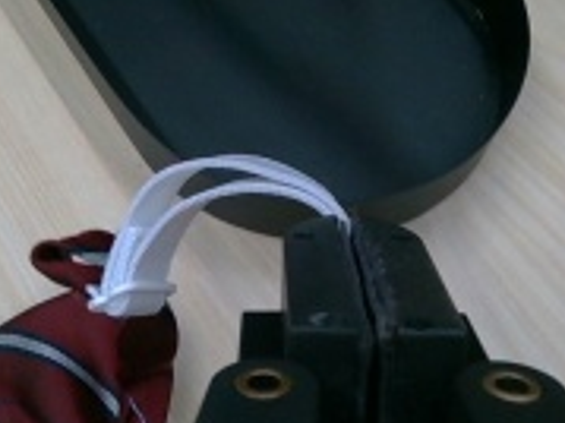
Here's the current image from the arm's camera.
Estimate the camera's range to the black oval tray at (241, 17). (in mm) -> 277mm.
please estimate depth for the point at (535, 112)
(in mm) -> 270mm.
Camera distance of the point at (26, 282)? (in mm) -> 225mm.
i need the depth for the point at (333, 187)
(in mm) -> 247mm.
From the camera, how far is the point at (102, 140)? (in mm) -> 250mm.
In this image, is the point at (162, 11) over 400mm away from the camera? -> No.
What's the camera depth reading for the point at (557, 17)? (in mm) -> 292mm.
